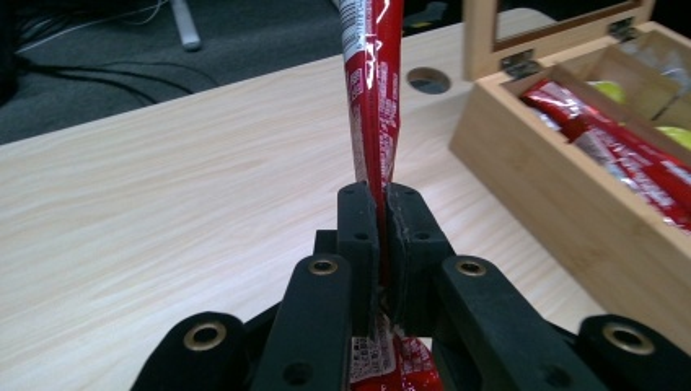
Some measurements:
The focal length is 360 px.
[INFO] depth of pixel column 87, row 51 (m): 1.5
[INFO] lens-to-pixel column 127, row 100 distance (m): 1.3
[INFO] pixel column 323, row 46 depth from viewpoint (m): 1.6
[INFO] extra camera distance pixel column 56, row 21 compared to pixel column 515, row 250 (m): 1.4
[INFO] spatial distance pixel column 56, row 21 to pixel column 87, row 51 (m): 0.3
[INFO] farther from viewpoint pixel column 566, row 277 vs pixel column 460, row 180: pixel column 460, row 180
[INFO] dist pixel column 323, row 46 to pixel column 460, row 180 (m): 1.5
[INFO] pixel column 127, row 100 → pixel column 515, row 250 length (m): 1.5
